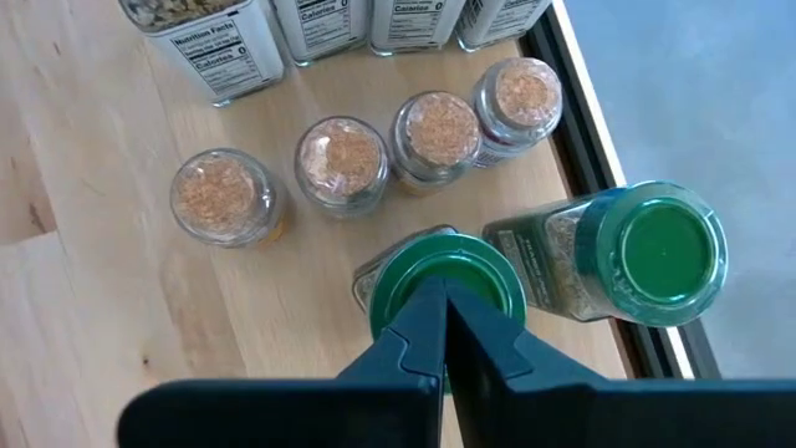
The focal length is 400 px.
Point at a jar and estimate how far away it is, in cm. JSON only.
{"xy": [615, 253], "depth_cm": 11.8}
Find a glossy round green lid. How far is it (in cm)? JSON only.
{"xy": [454, 255], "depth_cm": 10.9}
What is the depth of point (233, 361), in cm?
24.6
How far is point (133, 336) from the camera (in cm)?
24.0
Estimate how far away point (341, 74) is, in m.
0.22
